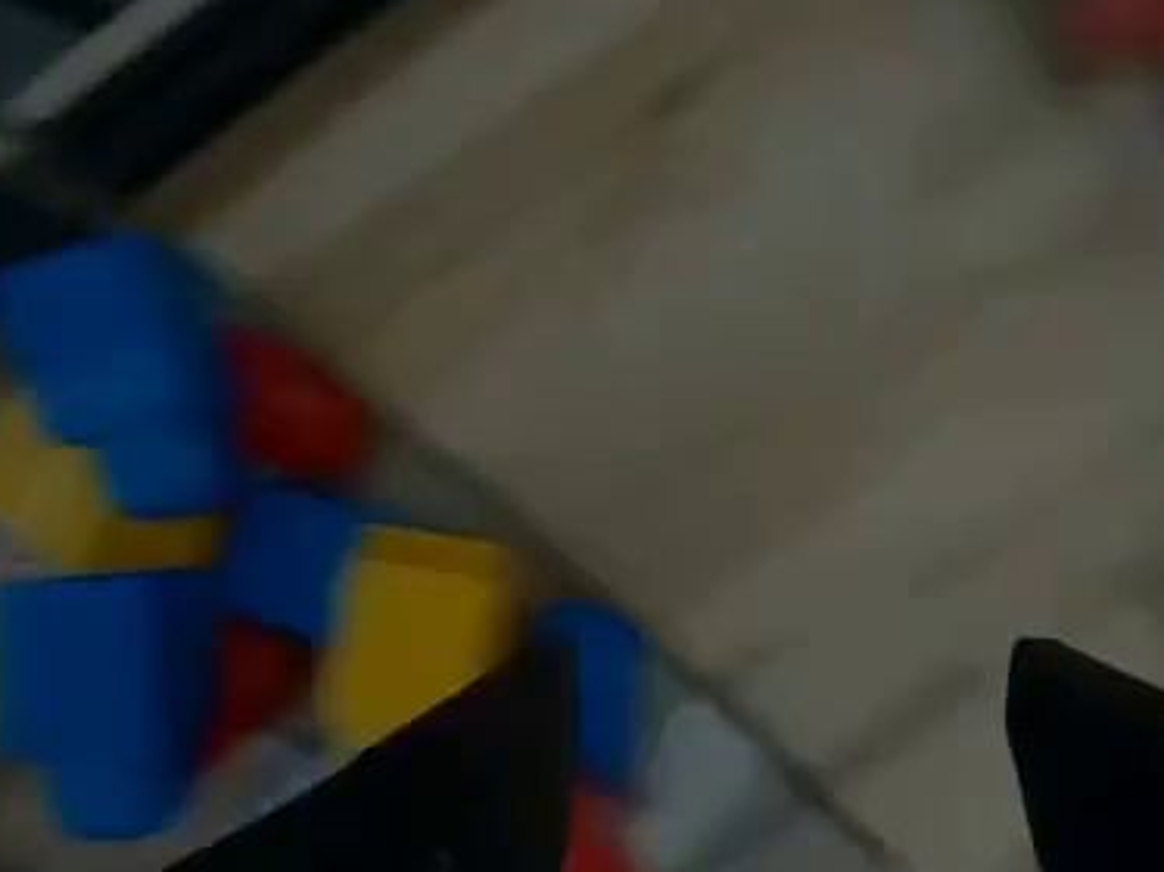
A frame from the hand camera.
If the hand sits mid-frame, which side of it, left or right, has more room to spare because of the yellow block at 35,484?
right
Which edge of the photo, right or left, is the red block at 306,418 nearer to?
left
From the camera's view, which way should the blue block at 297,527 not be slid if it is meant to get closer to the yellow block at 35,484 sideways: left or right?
right
